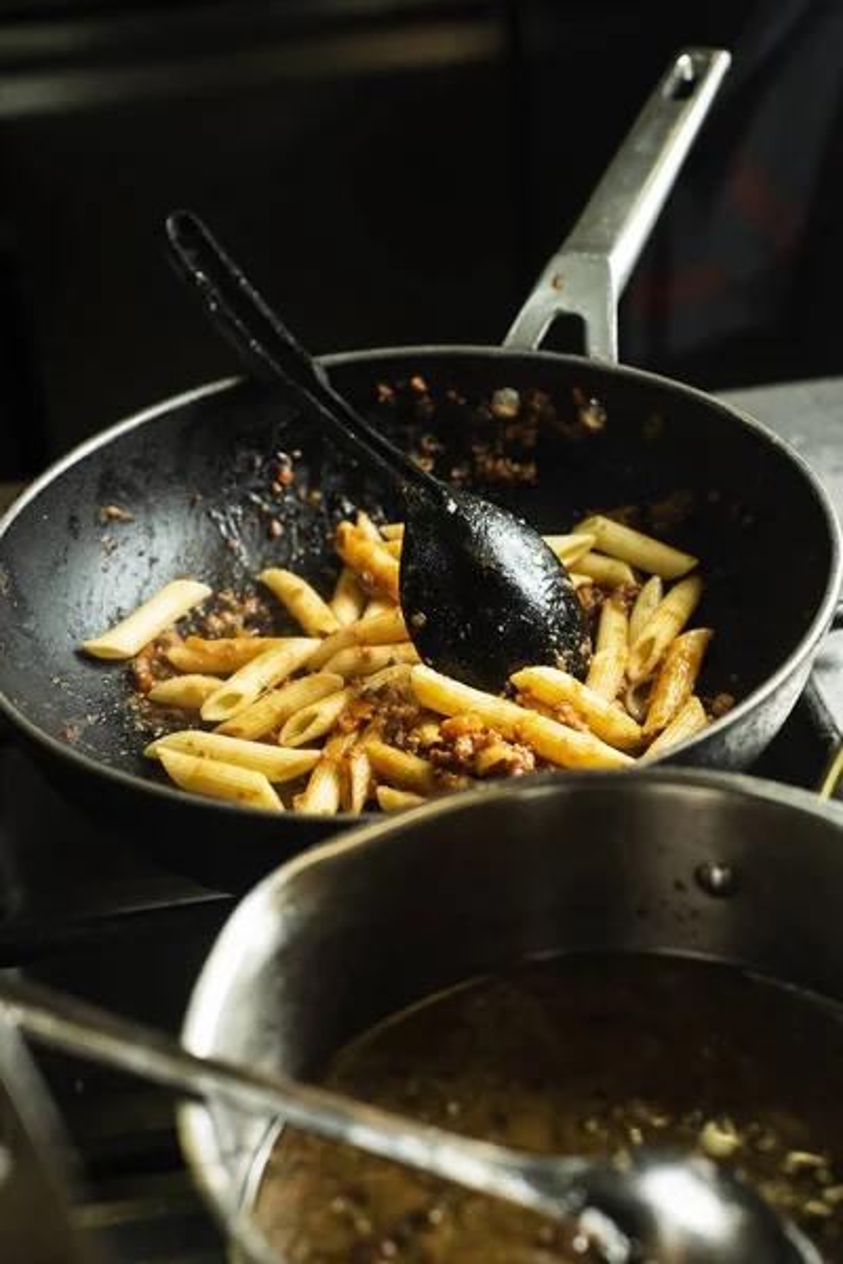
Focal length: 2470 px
### How far would I have to move to get from the frying pan handle at (622, 209) to the spoon handle at (279, 348) in a straight line (inches)? No need to be exact. Just the number.
6

### Estimate how far from the lens the black cooking spoon at (445, 531) is. (in inches) No need to be exact. Just the number.
38

### I need the width of the frying pan handle at (622, 209). (in inches) No need to be exact. Just the number.
1

